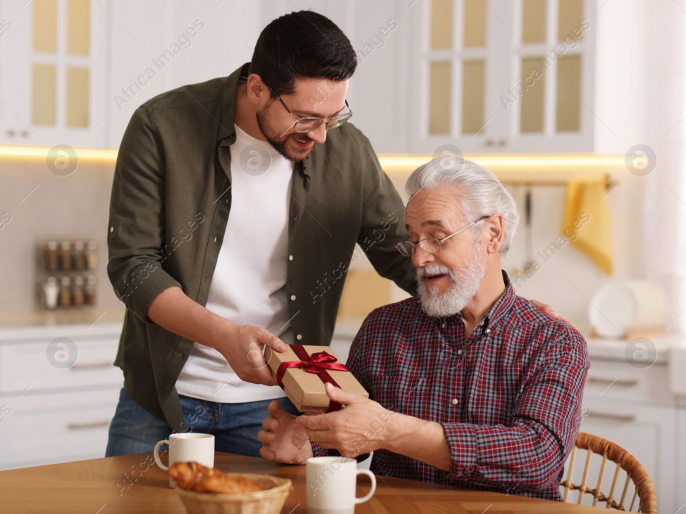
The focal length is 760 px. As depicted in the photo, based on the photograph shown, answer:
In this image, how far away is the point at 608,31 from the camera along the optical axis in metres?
3.18

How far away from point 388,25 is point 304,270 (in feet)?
6.75

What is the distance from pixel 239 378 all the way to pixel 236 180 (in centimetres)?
47

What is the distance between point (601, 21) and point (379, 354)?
2099mm

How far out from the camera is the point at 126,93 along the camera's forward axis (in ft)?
11.6

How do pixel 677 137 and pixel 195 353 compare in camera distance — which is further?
pixel 677 137

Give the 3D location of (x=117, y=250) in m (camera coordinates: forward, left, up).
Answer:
(1.71, 0.50, 0.02)

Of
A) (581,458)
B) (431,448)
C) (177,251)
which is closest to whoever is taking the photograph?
(431,448)

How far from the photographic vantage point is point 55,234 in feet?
12.5

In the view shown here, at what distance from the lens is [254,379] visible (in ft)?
4.93

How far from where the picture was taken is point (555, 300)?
11.8 feet

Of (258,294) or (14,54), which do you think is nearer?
(258,294)

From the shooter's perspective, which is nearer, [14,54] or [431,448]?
[431,448]

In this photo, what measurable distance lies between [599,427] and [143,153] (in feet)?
6.52

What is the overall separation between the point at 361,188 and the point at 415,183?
0.85 feet

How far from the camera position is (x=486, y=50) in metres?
3.35

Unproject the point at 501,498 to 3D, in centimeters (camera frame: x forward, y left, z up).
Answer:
(132, -27, -42)

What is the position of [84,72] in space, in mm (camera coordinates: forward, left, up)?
(3440, 1164, 828)

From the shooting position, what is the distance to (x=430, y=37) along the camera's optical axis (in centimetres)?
351

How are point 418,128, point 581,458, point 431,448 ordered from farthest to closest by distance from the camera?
1. point 418,128
2. point 581,458
3. point 431,448

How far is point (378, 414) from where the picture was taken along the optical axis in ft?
4.43

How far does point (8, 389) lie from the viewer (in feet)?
9.94

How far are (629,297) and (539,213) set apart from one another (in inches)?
27.0
